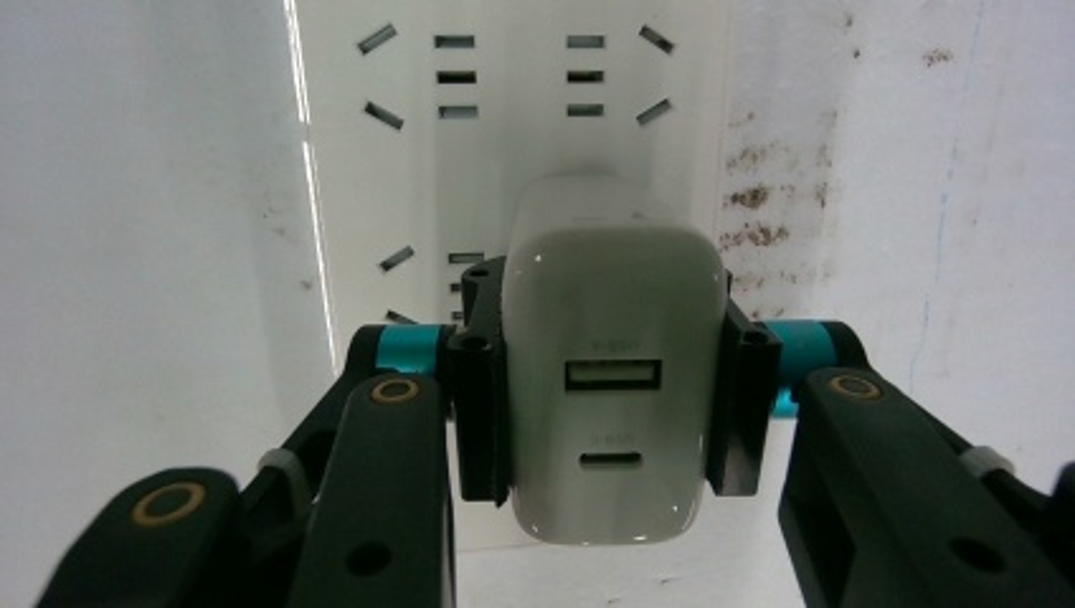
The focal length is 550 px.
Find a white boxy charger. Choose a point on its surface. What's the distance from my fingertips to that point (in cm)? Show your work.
Where the fingertips would meet: at (580, 335), depth ≈ 11.2 cm
White boxy charger: at (614, 297), depth ≈ 7.6 cm
Forward = object depth - fingertip depth = 7.6 - 11.2 = -3.6 cm
Right of the fingertips ≈ 0.2 cm
Down from the fingertips ≈ -0.7 cm
Total distance = √(forward² + right² + down²) = √((-3.6)² + 0.2² + (-0.7)²) = 3.7 cm
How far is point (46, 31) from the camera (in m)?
0.119
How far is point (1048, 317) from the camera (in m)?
0.175
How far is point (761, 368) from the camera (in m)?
0.081
